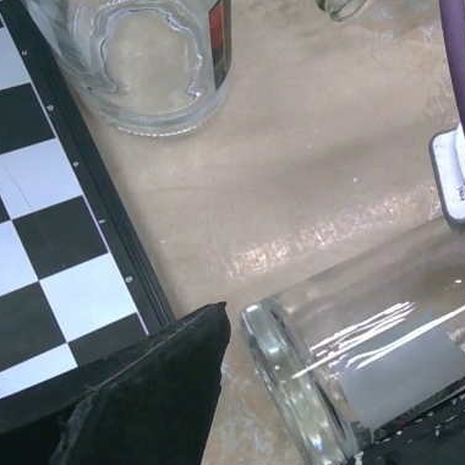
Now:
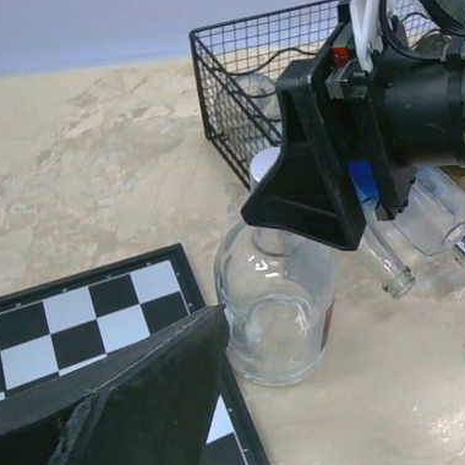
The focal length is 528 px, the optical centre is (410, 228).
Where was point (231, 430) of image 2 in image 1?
[79, 192]
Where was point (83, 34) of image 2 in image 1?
out of view
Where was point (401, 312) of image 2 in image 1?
[344, 48]
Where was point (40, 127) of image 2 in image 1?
out of view
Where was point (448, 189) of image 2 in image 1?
out of view
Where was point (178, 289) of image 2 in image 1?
out of view
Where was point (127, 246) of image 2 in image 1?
out of view
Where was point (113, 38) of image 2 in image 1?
out of view
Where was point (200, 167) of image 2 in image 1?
out of view
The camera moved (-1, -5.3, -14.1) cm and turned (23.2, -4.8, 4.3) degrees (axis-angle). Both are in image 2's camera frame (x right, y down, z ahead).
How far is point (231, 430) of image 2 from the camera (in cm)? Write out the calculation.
Same point in image 1: (79, 192)
Lens distortion: too large to triangulate
Estimated depth ≈ 42.1 cm
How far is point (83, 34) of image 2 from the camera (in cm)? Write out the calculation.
Same point in image 1: out of view, so can't triangulate
Estimated depth ≈ 66.0 cm
